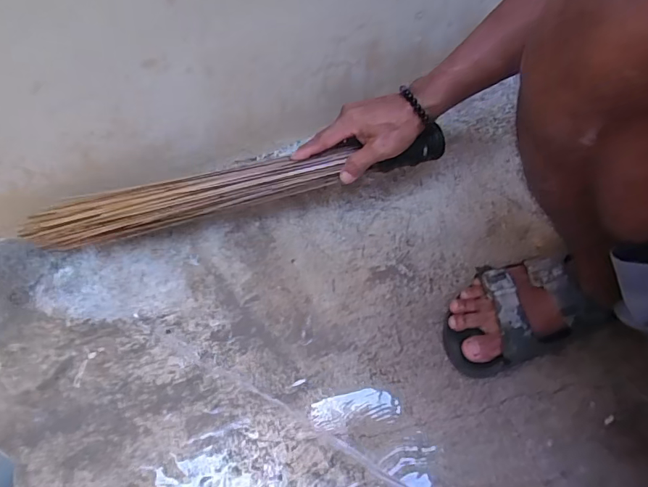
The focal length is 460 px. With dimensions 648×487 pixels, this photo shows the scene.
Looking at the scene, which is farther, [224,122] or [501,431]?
[224,122]

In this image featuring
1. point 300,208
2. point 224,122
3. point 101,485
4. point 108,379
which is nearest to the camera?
point 101,485

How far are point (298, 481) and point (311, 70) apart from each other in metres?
0.45

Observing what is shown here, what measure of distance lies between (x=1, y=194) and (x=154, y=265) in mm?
170

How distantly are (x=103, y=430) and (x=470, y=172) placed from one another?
1.788 ft

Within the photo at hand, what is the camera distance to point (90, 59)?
406 mm

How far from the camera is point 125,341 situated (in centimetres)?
50.3

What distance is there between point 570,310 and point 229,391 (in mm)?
370

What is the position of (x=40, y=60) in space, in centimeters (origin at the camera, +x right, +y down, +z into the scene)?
(-24.1, -15.5, 38.8)

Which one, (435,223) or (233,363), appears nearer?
(233,363)

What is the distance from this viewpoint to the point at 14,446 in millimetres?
449

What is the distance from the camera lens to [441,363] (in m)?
0.51

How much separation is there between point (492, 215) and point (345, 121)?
24.6cm

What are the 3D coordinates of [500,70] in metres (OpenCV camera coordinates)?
(0.180, -0.175, 0.468)

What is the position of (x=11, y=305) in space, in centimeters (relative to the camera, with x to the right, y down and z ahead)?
(-35.2, 7.0, 51.1)

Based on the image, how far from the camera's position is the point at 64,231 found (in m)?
0.49

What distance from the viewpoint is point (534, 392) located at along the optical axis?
0.50m

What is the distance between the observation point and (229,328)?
0.52 meters

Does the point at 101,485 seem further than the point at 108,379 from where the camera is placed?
No

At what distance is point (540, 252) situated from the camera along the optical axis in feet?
1.92

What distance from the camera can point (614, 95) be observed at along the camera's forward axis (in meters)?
0.22

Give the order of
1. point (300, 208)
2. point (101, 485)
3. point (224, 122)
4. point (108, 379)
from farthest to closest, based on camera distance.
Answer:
point (300, 208)
point (224, 122)
point (108, 379)
point (101, 485)

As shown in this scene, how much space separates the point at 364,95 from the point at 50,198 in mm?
401
